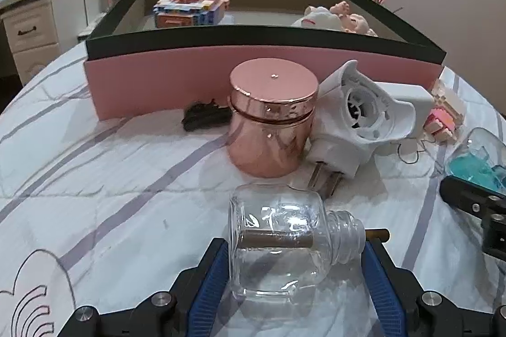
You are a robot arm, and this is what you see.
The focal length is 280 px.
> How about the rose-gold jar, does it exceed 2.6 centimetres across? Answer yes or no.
yes
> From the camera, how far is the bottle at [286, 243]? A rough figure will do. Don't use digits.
eleven centimetres
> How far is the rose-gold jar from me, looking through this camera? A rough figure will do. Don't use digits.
twelve centimetres
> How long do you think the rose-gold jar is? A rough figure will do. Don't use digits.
six centimetres
